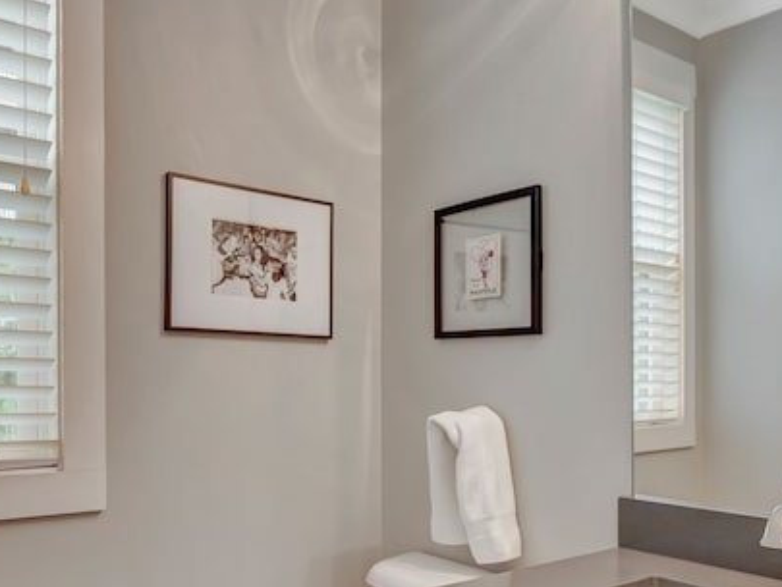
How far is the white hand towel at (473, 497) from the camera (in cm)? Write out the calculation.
Endpoints: (467, 408), (486, 568)
Physical size ≈ 35.2 cm
Size in the image = sqrt((486 - 467)^2 + (568 - 408)^2) = 161 px
Focal length ≈ 830 px
Depth = focal length * physical size / size in the image = 830 * 35.2 / 161 = 181.5 cm
